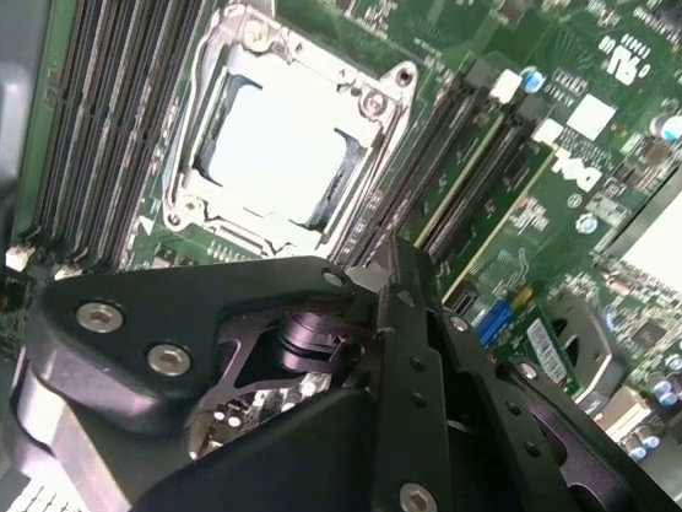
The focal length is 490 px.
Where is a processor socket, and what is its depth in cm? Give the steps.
Location: (301, 129)
Endpoints: (202, 116), (383, 169)
Size in the image = sqrt((383 - 202)**2 + (169 - 116)**2) = 189 px
Actual size ~ 7.0 cm
Depth = focal length * actual size / size in the image = 490 * 7.0 / 189 = 18.1 cm
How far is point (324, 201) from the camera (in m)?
0.192
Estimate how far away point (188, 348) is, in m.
0.076
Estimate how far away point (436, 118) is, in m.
0.177
